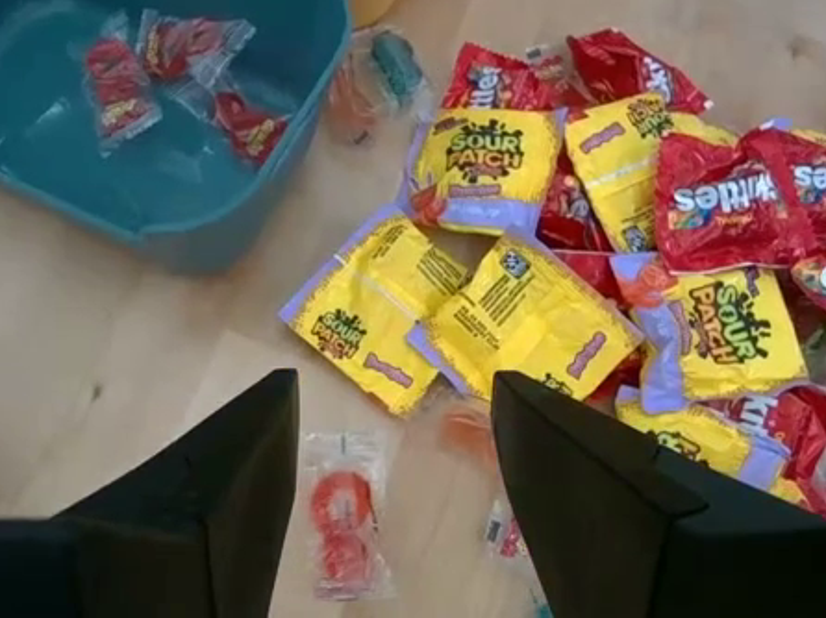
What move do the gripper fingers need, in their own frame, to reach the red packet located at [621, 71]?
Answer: 13.9 centimetres to the right, 5.7 centimetres up, 26.2 centimetres forward
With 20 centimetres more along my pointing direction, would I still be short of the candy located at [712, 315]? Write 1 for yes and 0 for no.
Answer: 0
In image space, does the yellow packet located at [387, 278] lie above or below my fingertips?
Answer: above
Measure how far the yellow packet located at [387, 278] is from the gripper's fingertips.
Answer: 17.3 centimetres
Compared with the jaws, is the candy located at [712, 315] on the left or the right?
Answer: right
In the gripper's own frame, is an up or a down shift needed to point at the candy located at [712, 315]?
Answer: down
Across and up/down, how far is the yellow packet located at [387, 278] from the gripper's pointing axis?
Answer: 0.5 centimetres to the right, 3.5 centimetres down
